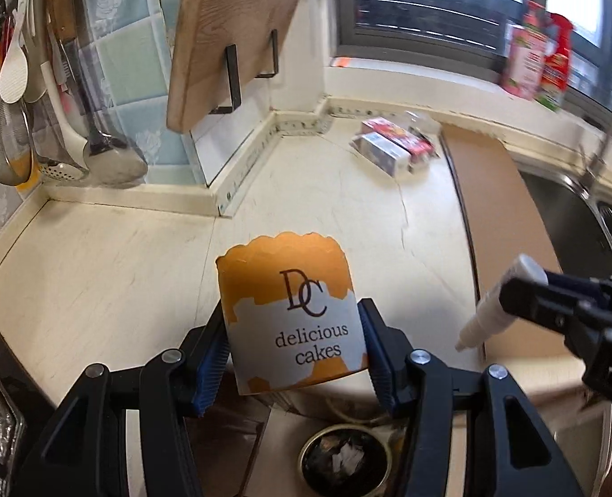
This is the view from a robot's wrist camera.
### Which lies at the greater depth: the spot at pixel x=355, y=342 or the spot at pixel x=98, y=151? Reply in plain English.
Farther: the spot at pixel x=98, y=151

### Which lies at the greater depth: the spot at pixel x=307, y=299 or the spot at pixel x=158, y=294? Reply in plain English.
Farther: the spot at pixel x=158, y=294

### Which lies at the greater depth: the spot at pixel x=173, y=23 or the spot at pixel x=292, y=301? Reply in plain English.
Farther: the spot at pixel x=173, y=23

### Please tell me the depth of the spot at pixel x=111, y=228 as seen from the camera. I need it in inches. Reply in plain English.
About 14.1 inches from the camera.

